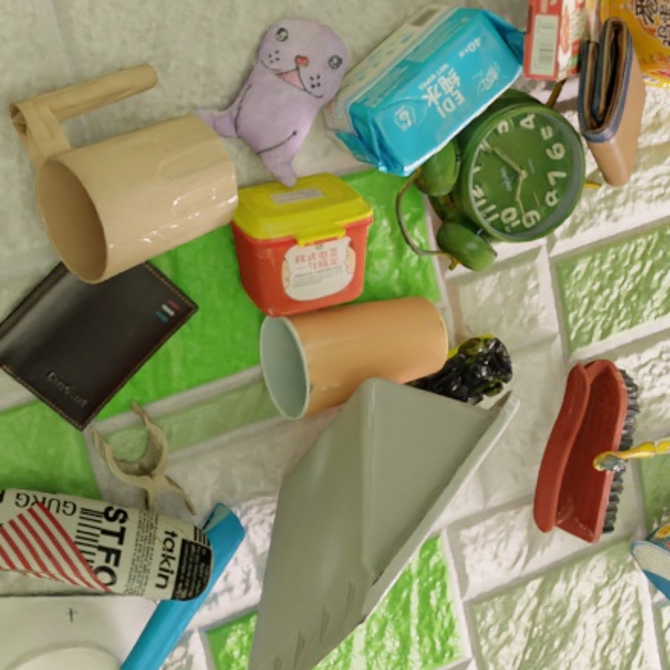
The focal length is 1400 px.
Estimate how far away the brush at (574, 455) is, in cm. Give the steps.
Edge pixels: (605, 358), (569, 533)
Actual size parallel to the image plane: about 14.4 cm
Size in pixels = sqrt((605 - 569)^2 + (533 - 358)^2) = 179 px
Depth = focal length * actual size / size in pixels = 1400 * 14.4 / 179 = 112.6 cm
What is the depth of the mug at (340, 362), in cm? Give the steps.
Edge pixels: (261, 370), (449, 342)
Actual size parallel to the image plane: about 13.8 cm
Size in pixels = sqrt((449 - 261)^2 + (370 - 342)^2) = 190 px
Depth = focal length * actual size / size in pixels = 1400 * 13.8 / 190 = 101.7 cm
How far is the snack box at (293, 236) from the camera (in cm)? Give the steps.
Edge pixels: (230, 223), (372, 223)
Actual size parallel to the image plane: about 9.8 cm
Size in pixels = 372 - 230 = 142 px
Depth = focal length * actual size / size in pixels = 1400 * 9.8 / 142 = 96.6 cm
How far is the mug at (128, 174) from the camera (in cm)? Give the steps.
Edge pixels: (37, 206), (225, 144)
Actual size parallel to the image plane: about 12.7 cm
Size in pixels = sqrt((225 - 37)^2 + (206 - 144)^2) = 198 px
Depth = focal length * actual size / size in pixels = 1400 * 12.7 / 198 = 89.8 cm
